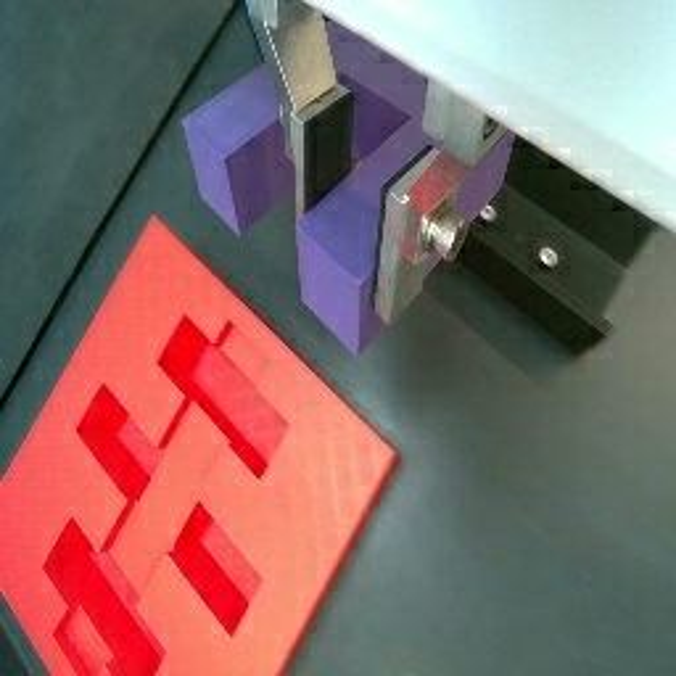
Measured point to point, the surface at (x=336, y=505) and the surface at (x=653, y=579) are 8.1 in apart.
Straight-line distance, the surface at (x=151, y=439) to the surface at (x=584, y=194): 13.1 in.
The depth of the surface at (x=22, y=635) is 13.5 in.
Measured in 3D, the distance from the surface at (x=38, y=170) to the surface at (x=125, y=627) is 11.7 in.
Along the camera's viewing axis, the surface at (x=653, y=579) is 10.3 in out.
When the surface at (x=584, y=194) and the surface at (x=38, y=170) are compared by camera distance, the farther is the surface at (x=38, y=170).
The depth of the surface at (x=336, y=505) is 10.2 in.
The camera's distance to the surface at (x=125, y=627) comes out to 11.1 in.
